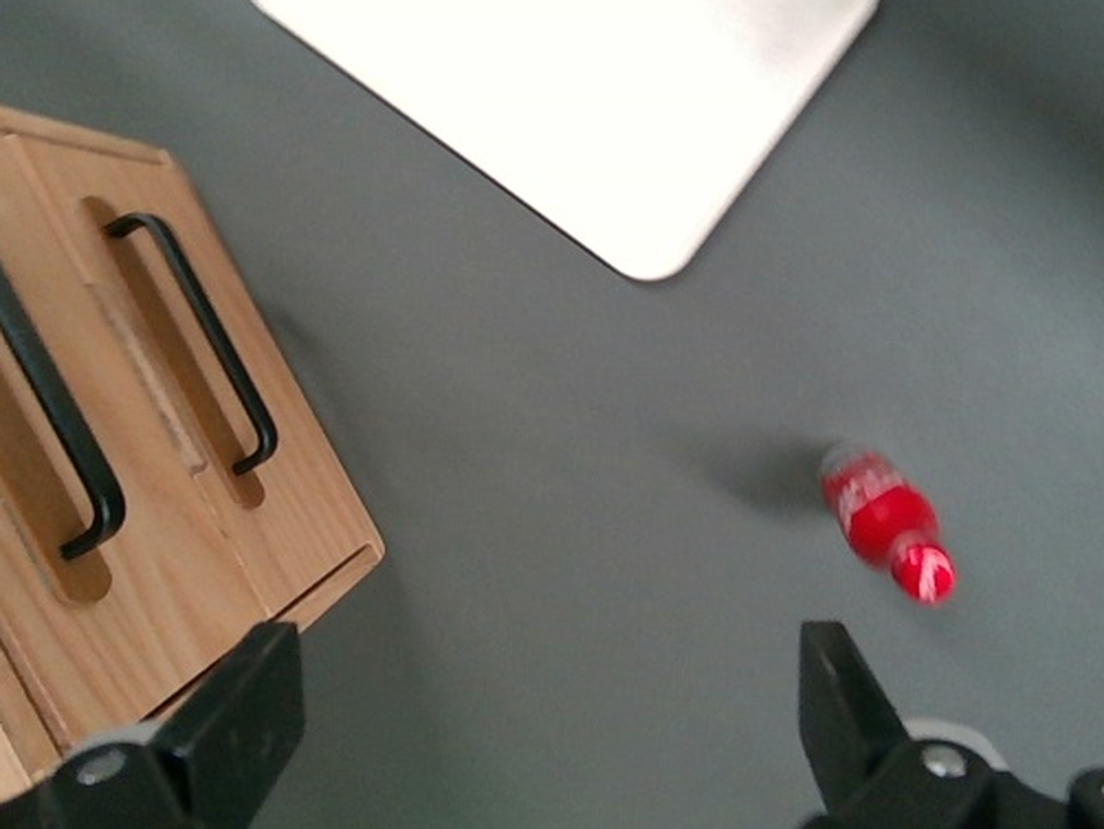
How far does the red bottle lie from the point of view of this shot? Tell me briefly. Somewhere near 46.5 cm.
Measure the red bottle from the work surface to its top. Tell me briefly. It stands 18.4 cm high.
